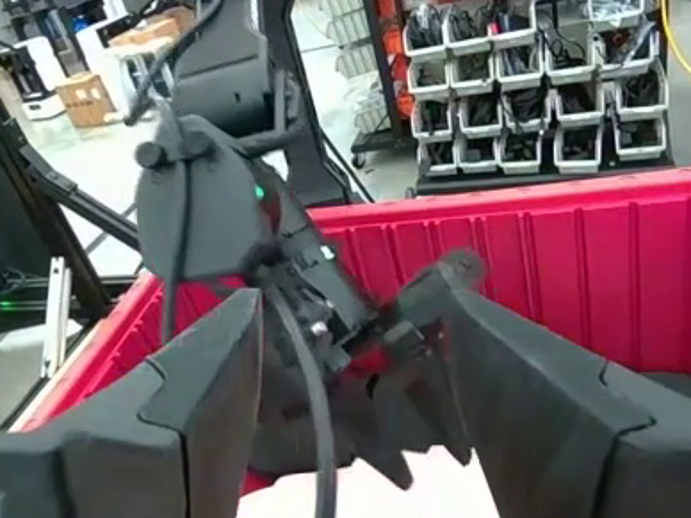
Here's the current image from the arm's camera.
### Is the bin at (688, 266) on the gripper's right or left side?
right

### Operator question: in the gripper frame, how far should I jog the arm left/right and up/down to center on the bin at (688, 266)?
238 millimetres right, 104 millimetres down

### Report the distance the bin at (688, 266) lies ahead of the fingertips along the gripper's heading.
roughly 234 millimetres

